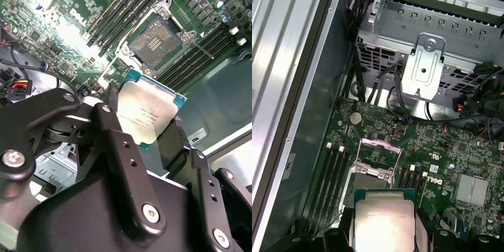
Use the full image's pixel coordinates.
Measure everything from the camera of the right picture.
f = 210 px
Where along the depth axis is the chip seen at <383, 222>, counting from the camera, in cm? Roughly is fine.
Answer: about 15 centimeters
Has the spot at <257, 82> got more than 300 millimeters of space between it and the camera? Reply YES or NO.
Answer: YES
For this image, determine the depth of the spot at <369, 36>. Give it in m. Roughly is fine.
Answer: about 0.28 meters
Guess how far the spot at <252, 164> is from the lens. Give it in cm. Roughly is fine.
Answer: about 36 centimeters
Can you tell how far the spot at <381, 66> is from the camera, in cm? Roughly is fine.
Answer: about 34 centimeters
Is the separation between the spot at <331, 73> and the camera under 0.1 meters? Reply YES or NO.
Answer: NO
